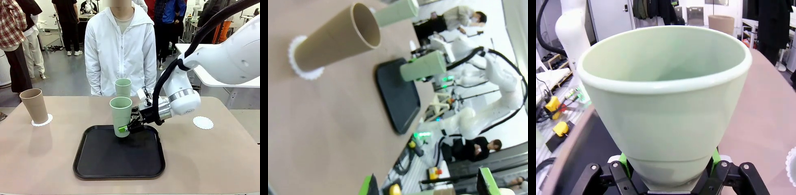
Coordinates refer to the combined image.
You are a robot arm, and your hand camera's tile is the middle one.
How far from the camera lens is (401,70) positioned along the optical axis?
0.776 metres

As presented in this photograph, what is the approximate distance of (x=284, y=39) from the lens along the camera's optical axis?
0.303m

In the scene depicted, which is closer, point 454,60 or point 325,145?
point 325,145

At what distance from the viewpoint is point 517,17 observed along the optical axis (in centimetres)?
305.3

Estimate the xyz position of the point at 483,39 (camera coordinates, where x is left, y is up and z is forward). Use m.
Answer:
(-1.682, 1.198, 3.331)

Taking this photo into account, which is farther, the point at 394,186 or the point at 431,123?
the point at 431,123

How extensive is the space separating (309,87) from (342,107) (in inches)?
4.00

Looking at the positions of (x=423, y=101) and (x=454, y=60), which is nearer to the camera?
(x=454, y=60)

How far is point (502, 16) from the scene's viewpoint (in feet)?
10.094

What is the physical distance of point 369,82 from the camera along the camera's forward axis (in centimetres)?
56.1

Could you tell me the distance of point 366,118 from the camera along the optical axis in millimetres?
502

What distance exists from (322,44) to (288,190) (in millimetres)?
246

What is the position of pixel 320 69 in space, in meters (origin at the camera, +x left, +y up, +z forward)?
(0.171, 0.064, 0.384)

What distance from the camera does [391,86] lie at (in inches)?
26.94

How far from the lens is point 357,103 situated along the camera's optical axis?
0.483 meters

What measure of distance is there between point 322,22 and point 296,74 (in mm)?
171

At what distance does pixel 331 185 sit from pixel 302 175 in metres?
0.071

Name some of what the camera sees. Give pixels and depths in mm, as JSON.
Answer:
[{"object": "tan cup", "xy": [338, 37], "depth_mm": 268}]
